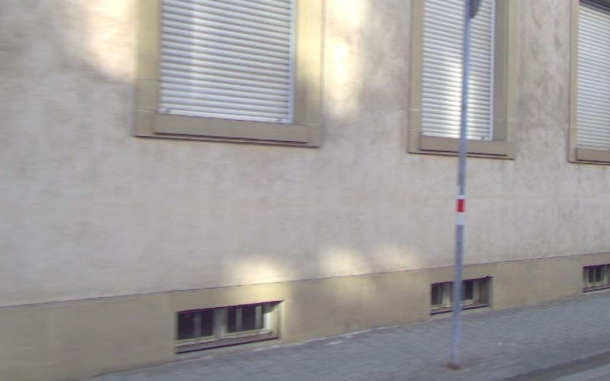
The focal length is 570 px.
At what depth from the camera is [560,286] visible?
7.44 m

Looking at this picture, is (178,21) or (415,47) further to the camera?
(415,47)

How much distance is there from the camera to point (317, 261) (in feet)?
17.2

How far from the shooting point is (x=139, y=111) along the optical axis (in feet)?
14.0

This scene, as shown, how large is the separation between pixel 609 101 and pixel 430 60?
372 cm

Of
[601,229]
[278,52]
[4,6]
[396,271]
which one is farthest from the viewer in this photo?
[601,229]

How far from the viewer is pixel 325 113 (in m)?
5.25

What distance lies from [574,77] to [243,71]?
5.05 metres

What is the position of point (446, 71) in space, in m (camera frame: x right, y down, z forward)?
(1.58, -1.29, 6.42)

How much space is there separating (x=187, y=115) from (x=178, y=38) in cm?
60

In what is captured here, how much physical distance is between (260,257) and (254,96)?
1359 millimetres

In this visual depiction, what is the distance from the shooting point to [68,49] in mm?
3946

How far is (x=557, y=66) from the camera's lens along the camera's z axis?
7.30 meters

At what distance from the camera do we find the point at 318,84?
17.0 ft

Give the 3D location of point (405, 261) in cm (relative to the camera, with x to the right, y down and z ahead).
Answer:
(102, 69, 590)

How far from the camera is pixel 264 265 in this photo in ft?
16.2

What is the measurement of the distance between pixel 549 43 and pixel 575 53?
31.8 inches

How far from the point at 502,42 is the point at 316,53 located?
9.00ft

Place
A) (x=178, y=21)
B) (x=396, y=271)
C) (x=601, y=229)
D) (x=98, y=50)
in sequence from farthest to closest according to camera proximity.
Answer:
(x=601, y=229) → (x=396, y=271) → (x=178, y=21) → (x=98, y=50)

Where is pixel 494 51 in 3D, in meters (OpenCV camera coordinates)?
(2.22, -1.56, 6.71)

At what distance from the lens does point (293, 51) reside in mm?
5185
